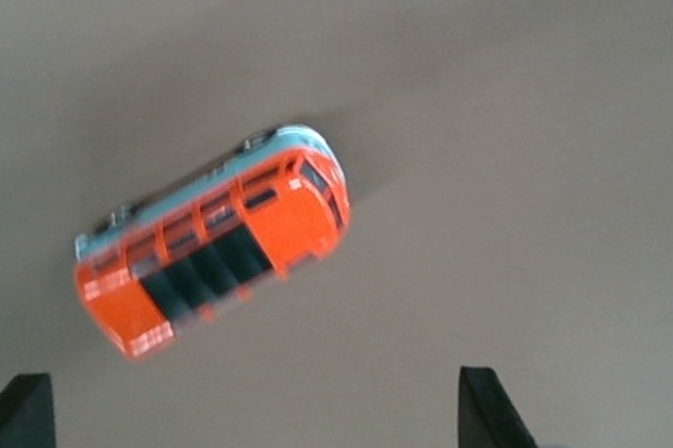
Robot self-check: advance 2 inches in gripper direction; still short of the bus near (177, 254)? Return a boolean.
true
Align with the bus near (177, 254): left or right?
left
